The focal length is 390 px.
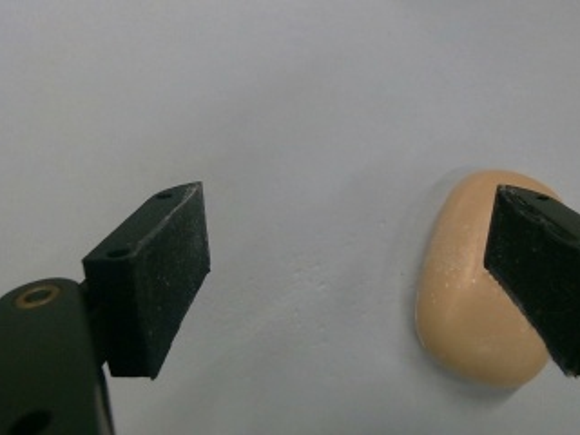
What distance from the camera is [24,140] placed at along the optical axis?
0.21 metres

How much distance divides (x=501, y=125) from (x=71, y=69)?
236 mm

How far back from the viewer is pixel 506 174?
174 millimetres

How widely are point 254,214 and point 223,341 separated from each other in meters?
0.06

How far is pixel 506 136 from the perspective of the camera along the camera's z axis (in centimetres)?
19.7

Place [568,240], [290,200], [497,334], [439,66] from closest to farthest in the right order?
[568,240] → [497,334] → [290,200] → [439,66]

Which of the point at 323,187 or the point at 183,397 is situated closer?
the point at 183,397

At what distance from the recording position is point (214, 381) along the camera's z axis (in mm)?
162

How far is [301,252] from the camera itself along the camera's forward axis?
7.10 inches

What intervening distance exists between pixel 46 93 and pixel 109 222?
0.09 metres

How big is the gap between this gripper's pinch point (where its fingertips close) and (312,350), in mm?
83

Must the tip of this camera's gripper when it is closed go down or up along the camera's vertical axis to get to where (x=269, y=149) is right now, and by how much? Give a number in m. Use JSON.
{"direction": "up", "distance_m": 0.030}

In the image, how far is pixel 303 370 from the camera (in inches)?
6.36

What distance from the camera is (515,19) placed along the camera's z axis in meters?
0.23

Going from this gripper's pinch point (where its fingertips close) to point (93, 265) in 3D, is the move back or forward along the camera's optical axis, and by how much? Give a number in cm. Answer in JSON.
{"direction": "back", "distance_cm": 3.3}

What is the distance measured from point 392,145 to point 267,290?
0.316ft

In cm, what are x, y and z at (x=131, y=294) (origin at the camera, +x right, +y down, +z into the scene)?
(-2.9, 1.4, 7.4)

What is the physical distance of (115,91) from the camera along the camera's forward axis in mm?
220

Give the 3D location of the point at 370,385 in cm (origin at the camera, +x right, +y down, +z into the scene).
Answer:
(3.3, 6.8, 15.8)

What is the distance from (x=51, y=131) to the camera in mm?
212

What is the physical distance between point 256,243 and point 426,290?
0.256 ft

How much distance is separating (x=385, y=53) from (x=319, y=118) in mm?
59

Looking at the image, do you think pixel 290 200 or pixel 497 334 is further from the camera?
pixel 290 200

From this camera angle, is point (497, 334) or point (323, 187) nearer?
point (497, 334)

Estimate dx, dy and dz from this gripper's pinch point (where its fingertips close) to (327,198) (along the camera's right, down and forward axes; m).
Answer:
(0.004, -0.005, 0.083)

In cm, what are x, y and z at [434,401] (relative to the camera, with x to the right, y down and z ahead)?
(5.8, 7.4, 15.4)

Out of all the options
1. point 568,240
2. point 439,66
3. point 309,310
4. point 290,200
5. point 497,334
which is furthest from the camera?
point 439,66
